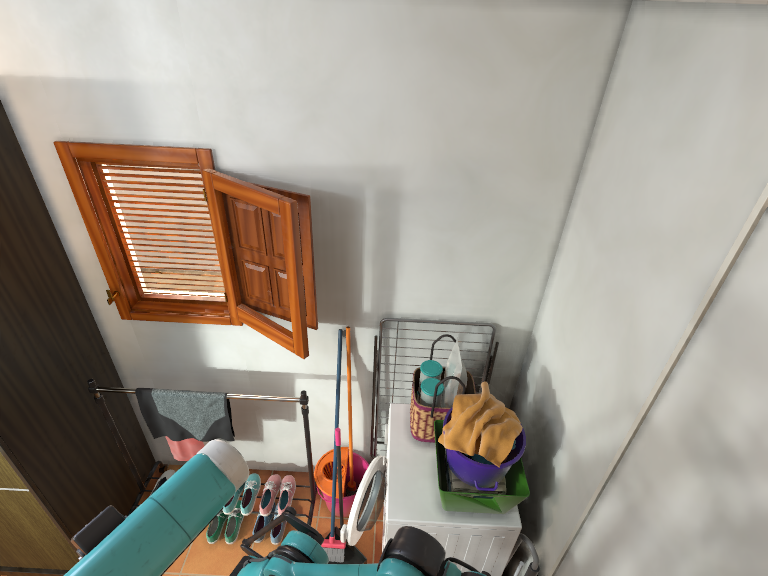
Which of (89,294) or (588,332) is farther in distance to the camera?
(89,294)

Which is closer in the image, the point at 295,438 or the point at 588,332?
the point at 588,332

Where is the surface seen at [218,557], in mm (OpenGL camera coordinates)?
(-906, -1475, -2374)

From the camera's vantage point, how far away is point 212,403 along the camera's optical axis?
2.064 m

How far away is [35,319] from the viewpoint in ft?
5.823

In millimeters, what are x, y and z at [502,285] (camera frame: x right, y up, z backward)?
(532, 11, -1948)

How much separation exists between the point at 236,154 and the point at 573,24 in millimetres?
1242

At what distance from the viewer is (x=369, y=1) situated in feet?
4.480

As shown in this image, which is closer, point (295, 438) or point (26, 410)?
point (26, 410)

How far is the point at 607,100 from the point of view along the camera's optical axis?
1467 millimetres

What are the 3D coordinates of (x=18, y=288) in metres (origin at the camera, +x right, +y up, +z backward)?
(-1.420, -0.002, -1.685)

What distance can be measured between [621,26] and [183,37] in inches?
55.99

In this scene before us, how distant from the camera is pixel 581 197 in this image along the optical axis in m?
1.629

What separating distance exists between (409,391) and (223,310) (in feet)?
3.455

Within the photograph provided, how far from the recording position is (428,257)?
6.167 ft

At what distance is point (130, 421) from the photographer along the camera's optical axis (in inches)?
97.98

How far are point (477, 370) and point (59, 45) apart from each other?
2161 millimetres

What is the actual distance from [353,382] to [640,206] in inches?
62.79

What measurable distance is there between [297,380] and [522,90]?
68.08 inches

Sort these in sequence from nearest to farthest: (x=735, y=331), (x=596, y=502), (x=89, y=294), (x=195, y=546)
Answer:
1. (x=735, y=331)
2. (x=596, y=502)
3. (x=89, y=294)
4. (x=195, y=546)

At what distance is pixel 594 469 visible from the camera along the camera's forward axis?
4.673ft

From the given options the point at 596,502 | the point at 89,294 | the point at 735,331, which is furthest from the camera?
the point at 89,294

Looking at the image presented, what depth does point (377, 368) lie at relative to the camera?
226.6 centimetres
